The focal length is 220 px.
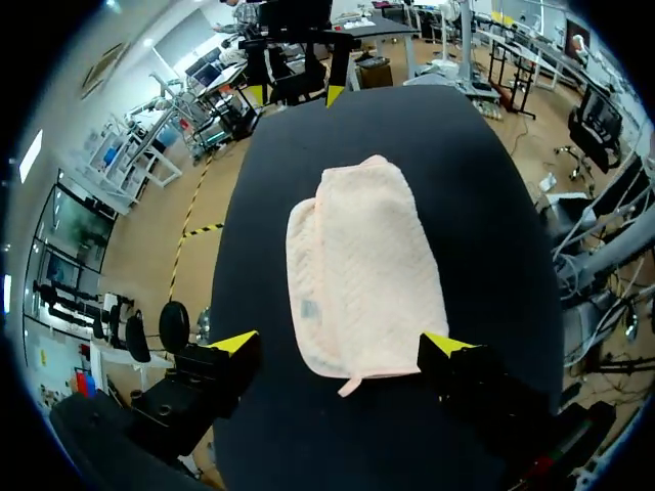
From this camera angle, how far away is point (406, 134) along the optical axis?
1.358ft

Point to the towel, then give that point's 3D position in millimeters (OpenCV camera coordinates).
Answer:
(363,266), at (40, 19, 314)

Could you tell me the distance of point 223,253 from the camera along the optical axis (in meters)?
0.421

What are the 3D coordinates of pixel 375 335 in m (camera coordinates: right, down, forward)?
(0.051, 0.108, 0.271)

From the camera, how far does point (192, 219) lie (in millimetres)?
1631

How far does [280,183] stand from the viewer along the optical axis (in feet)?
1.474

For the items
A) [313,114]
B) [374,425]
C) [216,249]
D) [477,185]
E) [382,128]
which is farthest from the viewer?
[216,249]

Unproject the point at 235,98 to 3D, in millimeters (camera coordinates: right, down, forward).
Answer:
(-1112, -1716, 1756)

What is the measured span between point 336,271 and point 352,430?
25.3 cm

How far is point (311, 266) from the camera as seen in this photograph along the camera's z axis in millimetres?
353

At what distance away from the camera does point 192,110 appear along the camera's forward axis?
5.300ft

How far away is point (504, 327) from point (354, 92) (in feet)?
2.296

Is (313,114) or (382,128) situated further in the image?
(313,114)

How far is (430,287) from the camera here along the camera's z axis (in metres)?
0.269

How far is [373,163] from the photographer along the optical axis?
0.355m

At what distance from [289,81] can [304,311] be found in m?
1.713

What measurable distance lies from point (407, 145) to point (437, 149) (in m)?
0.064

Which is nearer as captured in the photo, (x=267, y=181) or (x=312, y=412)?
(x=312, y=412)
